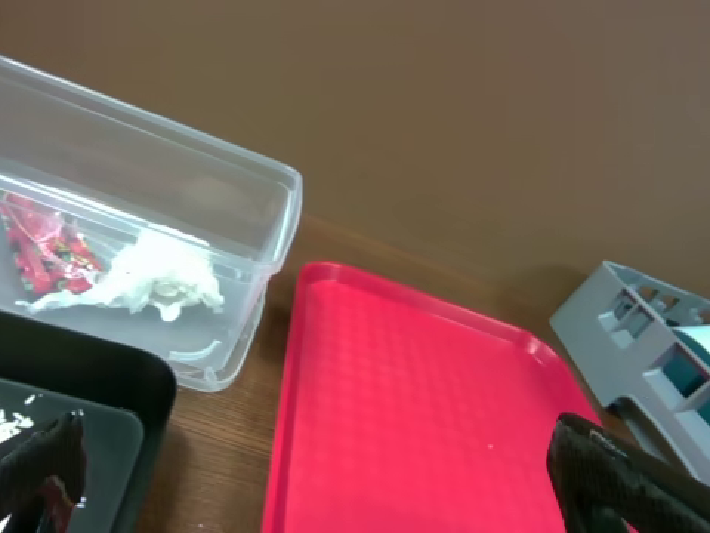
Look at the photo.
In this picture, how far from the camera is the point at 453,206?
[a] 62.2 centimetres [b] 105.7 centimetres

[a] 62.2 centimetres

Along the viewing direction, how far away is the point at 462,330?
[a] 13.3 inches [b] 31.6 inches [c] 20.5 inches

[c] 20.5 inches

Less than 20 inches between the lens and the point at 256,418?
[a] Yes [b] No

[a] Yes

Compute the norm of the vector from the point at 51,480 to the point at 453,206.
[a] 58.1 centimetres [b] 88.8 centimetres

[a] 58.1 centimetres

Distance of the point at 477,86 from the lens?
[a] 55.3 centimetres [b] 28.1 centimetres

[a] 55.3 centimetres

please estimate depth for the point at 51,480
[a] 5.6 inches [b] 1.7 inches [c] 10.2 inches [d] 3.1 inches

[d] 3.1 inches

